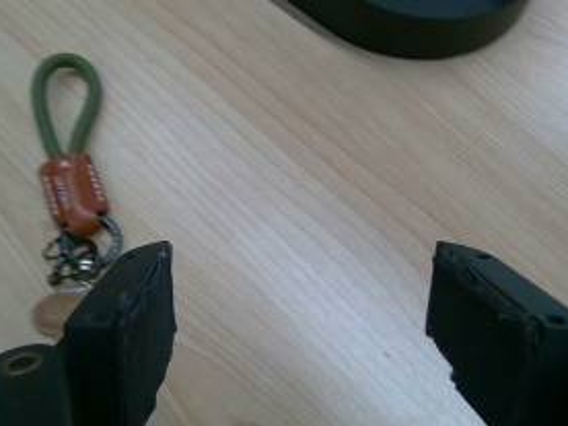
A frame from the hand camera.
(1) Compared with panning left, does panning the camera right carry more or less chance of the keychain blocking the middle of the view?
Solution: Less
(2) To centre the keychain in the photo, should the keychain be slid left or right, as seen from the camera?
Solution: Right
